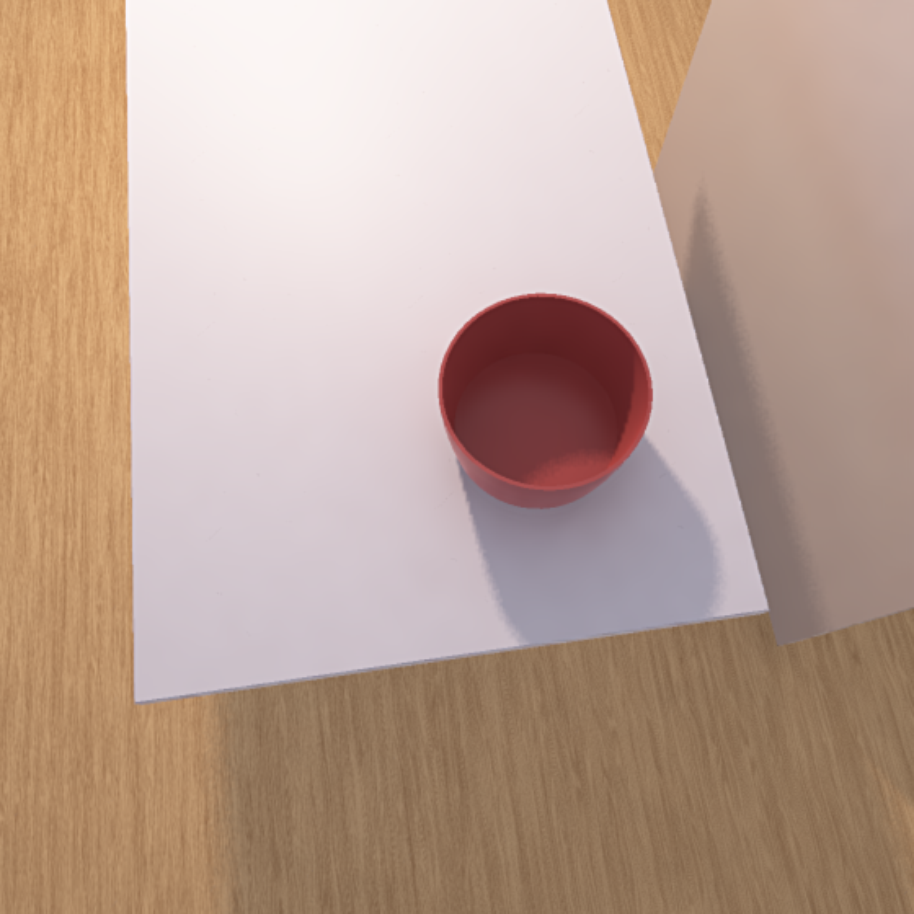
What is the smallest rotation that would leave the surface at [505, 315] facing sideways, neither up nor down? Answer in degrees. 4
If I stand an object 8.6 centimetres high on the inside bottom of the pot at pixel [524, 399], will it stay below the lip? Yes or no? yes
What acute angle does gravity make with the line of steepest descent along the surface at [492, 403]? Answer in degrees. 90
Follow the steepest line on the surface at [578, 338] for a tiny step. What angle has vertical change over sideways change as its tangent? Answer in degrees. 83
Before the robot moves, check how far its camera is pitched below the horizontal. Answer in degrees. 71
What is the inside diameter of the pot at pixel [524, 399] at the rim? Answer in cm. 24.6
